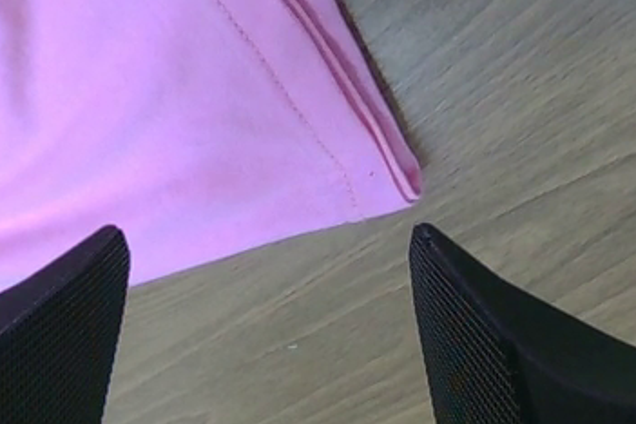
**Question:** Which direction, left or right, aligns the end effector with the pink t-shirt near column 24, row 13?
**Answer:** left

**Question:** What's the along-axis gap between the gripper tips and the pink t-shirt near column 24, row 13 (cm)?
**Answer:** 9 centimeters

